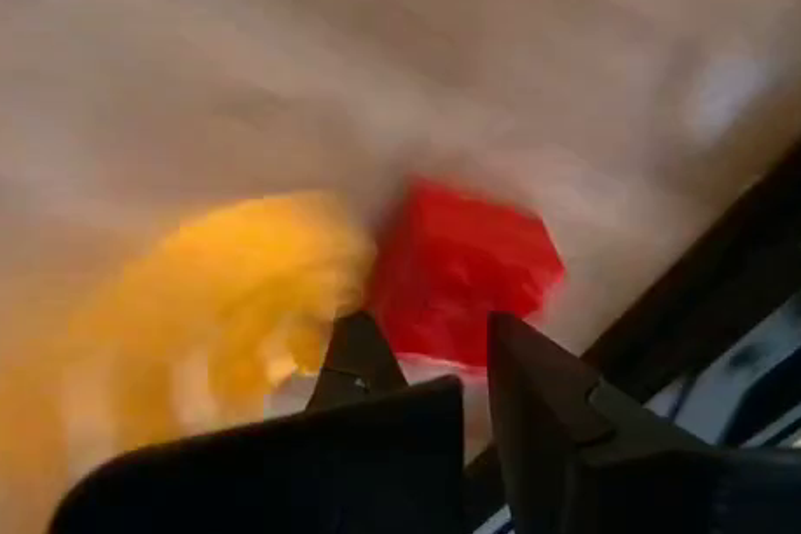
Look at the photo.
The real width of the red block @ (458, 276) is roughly 3.7 centimetres.
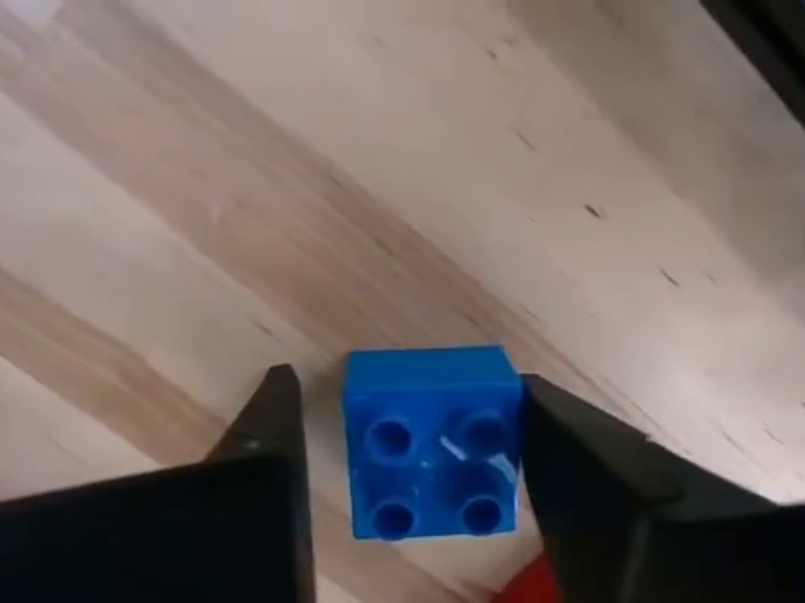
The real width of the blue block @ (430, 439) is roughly 2.9 centimetres.
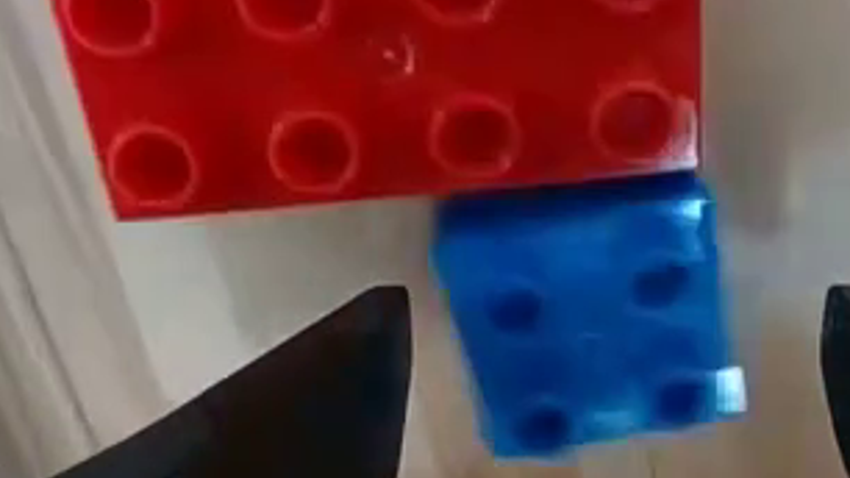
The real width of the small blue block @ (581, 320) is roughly 2.9 centimetres.
